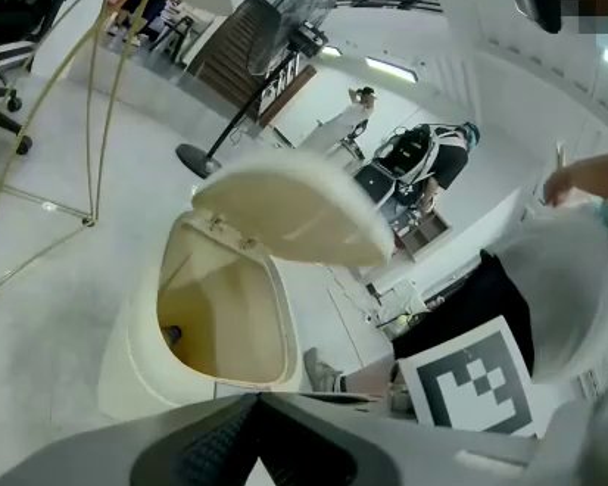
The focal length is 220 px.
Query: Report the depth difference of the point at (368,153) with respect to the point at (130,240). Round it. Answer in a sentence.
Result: With the point at (130,240) set to zero depth, the point at (368,153) sits at 119 inches.
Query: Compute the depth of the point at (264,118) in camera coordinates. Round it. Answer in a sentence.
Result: The point at (264,118) lies at roughly 136 inches from the camera.
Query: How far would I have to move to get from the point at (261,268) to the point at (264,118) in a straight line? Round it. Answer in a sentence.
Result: The vector from the point at (261,268) to the point at (264,118) has a length of 148 inches.
